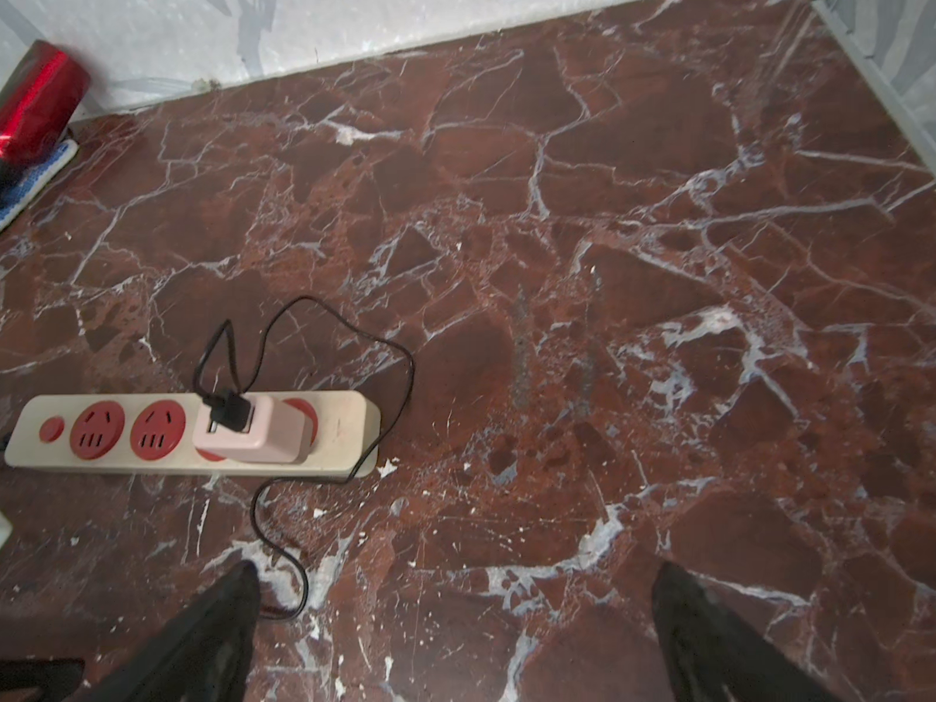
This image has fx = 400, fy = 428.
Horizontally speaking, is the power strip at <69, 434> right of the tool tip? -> no
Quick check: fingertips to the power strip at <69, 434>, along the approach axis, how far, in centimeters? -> roughly 14.8cm
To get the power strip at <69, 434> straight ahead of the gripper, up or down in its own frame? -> down
